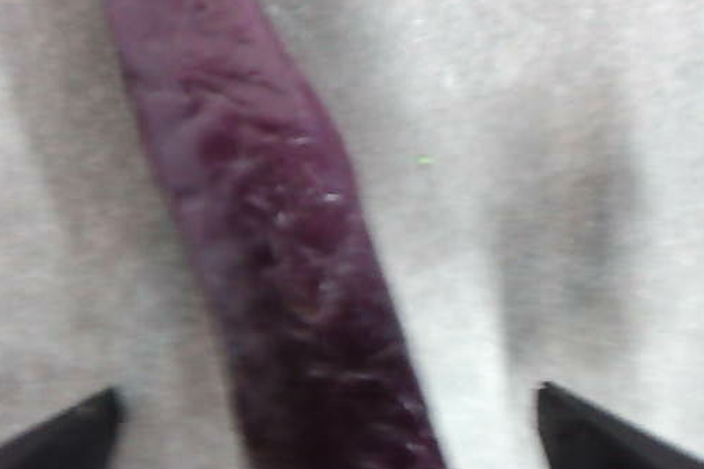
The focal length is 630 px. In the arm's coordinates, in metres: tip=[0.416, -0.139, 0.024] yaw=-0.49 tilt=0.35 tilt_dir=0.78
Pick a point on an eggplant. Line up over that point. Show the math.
Eggplant: pixel (290, 321)
Going straight down, the gripper lands at: (326, 406)
Error right in the image ≈ -0.009 m
Error up in the image ≈ 0.020 m
Image right, in the arm's axes = (cos(yaw), sin(yaw)) = (cos(-0.49), sin(-0.49)) = (0.882, -0.471)
Image up, in the arm's axes = (-sin(yaw), cos(yaw)) = (0.471, 0.882)
Move = error right * image right + error up * image up = -0.009 * (0.882, -0.471) + 0.020 * (0.471, 0.882) = (0.001, 0.022) m
New position = tip + move = (0.416, -0.139) + (0.001, 0.022) = (0.417, -0.117) m
Length of the move = sqrt(0.001^2 + 0.022^2) = 0.022 m
Lined up before moving (within 0.02 m)? 0.022 >= 0.02, so no
